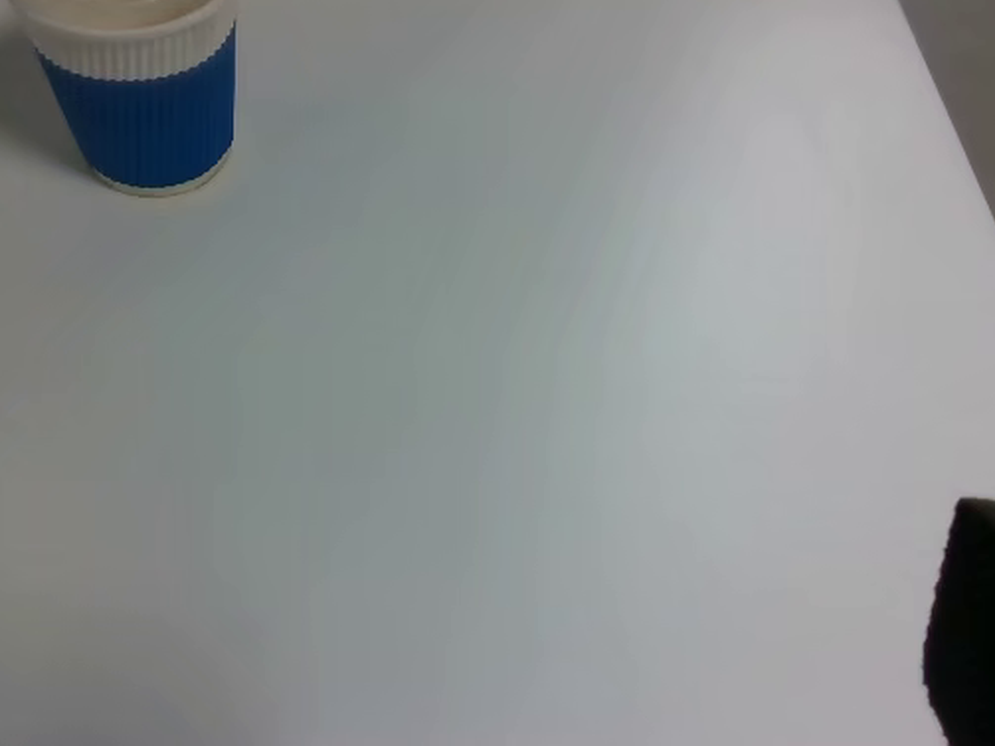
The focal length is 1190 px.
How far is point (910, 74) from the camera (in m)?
0.53
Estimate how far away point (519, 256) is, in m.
0.46
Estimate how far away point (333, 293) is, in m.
0.45
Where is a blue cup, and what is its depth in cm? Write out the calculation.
Pixel: (133, 56)
Edges: (22, 25), (236, 25)
Apparent size = 236 - 22 = 214 px
Real size: about 7.0 cm
Distance from the camera = focal length * real size / apparent size = 1190 * 7.0 / 214 = 38.9 cm
